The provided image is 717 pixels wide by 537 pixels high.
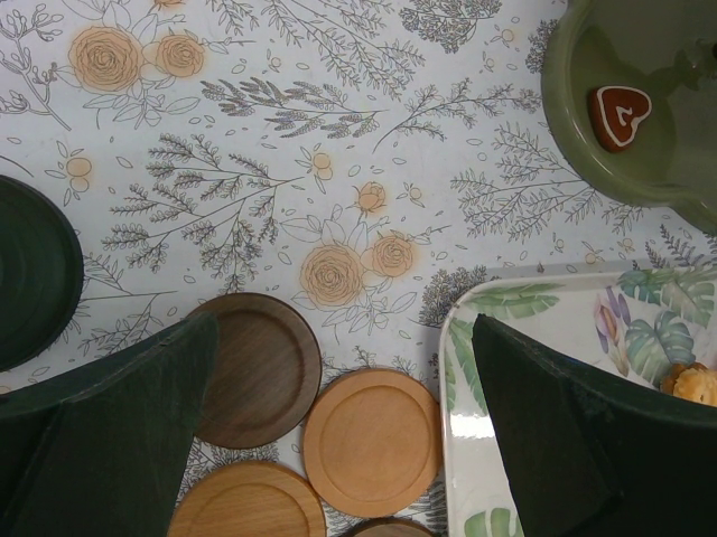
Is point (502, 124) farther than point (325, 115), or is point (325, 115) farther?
point (502, 124)

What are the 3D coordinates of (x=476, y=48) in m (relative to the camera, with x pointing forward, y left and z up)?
(0.299, -0.087, 0.154)

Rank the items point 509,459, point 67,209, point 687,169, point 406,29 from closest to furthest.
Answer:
point 509,459 → point 67,209 → point 406,29 → point 687,169

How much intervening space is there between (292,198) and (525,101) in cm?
17.8

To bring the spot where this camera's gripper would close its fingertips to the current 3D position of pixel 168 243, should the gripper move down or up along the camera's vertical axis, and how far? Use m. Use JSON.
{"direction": "up", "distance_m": 0.035}

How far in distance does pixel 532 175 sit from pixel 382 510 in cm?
24.0

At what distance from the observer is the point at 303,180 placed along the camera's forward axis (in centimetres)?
27.1

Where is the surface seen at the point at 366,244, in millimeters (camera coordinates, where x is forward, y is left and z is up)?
(277, -11, 18)

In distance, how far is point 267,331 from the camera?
256 millimetres

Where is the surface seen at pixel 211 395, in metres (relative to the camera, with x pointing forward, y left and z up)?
(0.249, 0.079, -0.070)

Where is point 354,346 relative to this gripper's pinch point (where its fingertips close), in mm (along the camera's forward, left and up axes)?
(123, -4, -28)

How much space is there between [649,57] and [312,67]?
0.253 metres

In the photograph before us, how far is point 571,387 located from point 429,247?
8.01 inches

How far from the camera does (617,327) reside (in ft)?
0.998

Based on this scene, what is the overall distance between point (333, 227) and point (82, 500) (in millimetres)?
212

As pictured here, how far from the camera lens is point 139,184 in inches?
9.93

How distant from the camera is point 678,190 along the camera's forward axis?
31.3cm

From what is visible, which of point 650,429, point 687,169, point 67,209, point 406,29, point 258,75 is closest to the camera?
point 650,429

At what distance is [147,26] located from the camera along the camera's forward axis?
257mm

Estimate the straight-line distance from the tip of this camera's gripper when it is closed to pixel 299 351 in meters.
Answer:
0.117

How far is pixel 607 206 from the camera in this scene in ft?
1.031

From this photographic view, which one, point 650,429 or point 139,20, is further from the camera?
point 139,20

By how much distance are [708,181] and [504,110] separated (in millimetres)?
172

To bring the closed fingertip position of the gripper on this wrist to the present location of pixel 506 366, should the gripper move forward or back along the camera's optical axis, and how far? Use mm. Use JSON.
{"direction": "back", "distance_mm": 29}

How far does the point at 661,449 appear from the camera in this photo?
61mm

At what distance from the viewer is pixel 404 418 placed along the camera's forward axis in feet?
0.885

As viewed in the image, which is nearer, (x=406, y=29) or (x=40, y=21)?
(x=40, y=21)
